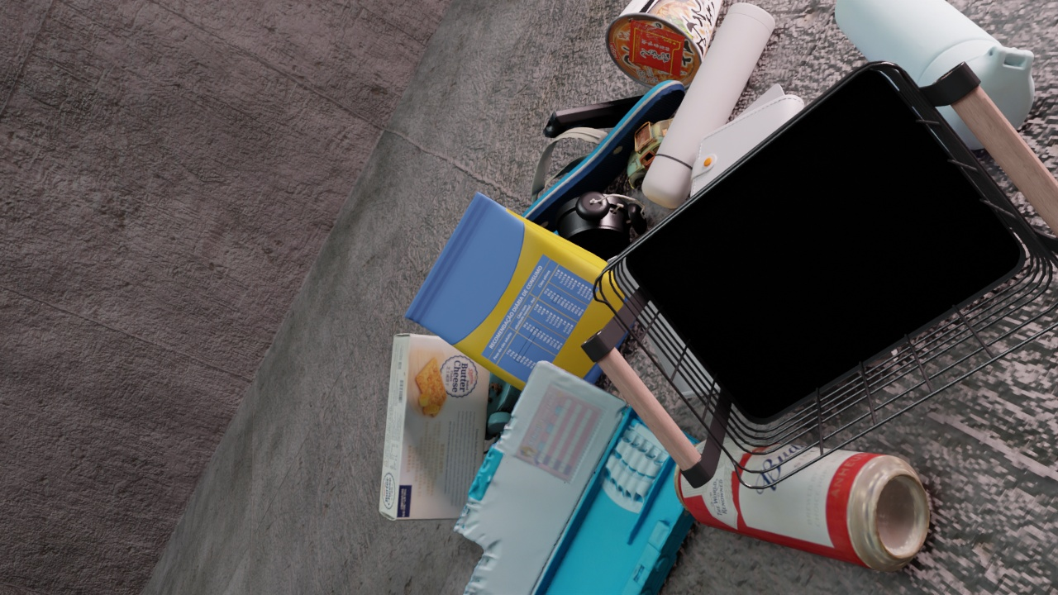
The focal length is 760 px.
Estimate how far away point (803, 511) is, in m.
0.473
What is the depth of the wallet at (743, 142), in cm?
73.8
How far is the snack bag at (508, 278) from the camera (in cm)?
80.2
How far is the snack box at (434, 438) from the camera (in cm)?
88.2
